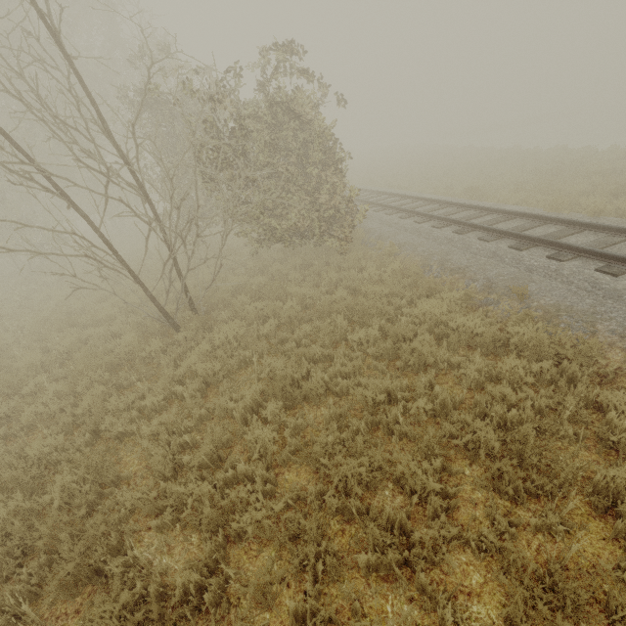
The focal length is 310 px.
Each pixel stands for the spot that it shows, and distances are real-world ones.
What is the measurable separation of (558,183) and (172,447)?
17006 mm

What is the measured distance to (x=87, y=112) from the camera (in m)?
15.1

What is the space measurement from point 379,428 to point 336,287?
5.22 metres

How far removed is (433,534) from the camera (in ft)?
9.95

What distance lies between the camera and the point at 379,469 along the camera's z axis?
3873 mm

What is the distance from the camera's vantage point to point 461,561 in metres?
3.11

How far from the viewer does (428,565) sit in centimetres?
313

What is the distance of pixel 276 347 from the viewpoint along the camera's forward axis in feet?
22.2

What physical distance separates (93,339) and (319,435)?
6841 millimetres

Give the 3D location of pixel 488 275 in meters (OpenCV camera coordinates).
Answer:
(3.99, -0.85, 7.11)

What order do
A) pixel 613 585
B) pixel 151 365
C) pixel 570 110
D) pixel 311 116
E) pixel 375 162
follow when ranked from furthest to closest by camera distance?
pixel 570 110 → pixel 375 162 → pixel 311 116 → pixel 151 365 → pixel 613 585

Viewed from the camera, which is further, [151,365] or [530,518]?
[151,365]

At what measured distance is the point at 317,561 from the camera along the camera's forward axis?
3293 millimetres

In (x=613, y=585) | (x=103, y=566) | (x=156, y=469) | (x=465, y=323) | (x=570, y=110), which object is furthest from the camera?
(x=570, y=110)

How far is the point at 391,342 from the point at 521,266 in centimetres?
386

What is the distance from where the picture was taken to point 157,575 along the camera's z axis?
3201 mm

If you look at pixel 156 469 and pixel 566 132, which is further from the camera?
pixel 566 132

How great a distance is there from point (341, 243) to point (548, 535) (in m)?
8.12

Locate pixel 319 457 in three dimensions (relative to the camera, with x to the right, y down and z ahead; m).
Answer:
(0.08, 1.89, 4.11)

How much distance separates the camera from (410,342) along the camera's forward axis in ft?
18.9

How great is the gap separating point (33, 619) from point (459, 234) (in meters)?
10.8

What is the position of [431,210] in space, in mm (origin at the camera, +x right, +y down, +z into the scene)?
(4535, -3901, 11945)

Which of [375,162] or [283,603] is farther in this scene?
[375,162]
